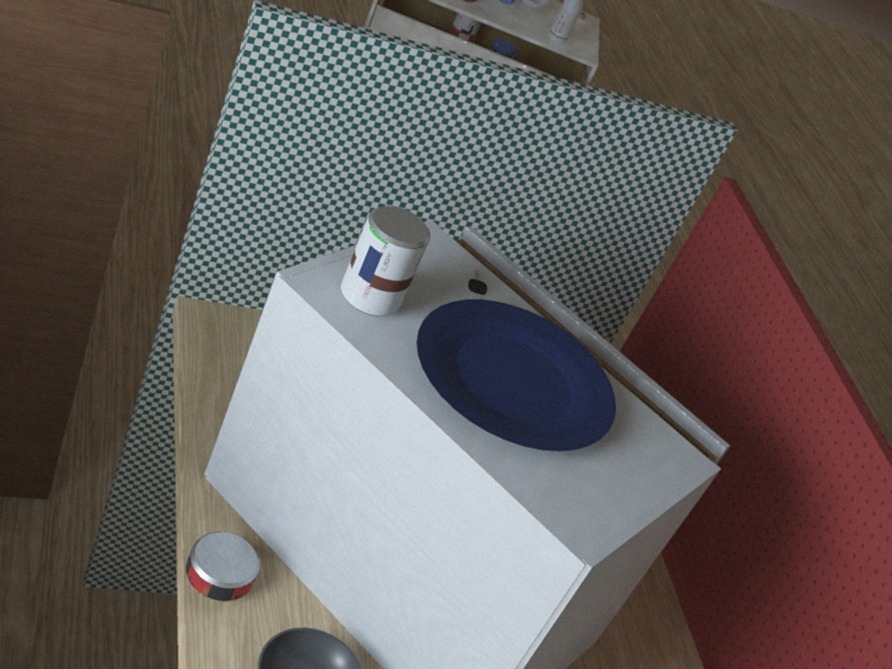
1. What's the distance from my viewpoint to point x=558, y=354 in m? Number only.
1.50
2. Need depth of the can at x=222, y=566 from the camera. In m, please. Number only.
1.50
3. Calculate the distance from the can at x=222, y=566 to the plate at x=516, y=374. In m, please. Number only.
0.42
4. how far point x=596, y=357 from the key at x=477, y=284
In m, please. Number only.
0.18
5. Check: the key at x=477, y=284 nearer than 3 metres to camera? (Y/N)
Y
